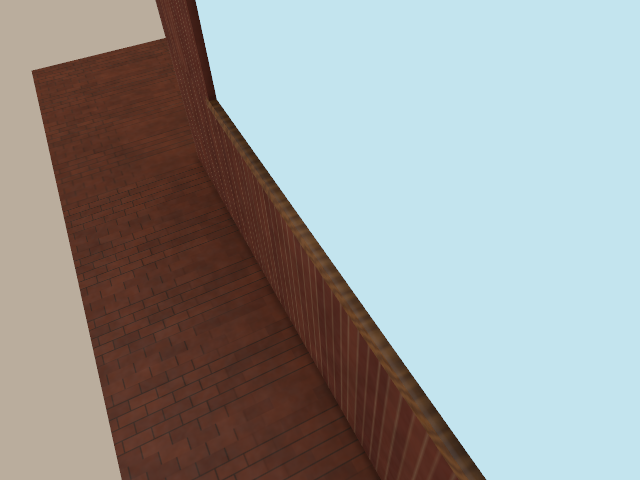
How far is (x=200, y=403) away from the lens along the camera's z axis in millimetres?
2245

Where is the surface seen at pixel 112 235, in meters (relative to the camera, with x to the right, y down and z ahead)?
(-1.276, -0.028, 3.005)

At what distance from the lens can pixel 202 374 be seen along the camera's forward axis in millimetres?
2345

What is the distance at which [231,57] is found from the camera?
5.967ft

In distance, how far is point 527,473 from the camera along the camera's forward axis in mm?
961

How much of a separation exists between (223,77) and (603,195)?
1769 millimetres

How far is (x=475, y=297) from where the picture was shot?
2.946ft

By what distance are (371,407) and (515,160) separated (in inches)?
49.60

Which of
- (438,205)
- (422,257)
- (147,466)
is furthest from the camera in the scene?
(147,466)

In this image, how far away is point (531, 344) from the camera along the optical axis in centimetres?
79.7

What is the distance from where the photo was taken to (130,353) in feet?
7.996

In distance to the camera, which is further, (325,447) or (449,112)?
(325,447)

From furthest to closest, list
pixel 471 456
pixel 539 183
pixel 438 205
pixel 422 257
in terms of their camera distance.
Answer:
1. pixel 471 456
2. pixel 422 257
3. pixel 438 205
4. pixel 539 183

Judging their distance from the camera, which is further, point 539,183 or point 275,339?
point 275,339

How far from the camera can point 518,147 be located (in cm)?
66.2

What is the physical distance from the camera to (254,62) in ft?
5.205

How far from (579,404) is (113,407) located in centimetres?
208.5

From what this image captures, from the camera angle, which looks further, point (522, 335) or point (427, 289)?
point (427, 289)

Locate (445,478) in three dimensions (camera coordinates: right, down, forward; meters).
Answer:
(0.335, 0.637, 1.304)

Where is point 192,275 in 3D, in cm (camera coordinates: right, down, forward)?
(-72.2, 20.1, 276.5)

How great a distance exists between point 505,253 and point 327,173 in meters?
0.676

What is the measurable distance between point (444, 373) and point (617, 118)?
2.505 feet

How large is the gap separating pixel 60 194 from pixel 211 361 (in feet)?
5.768
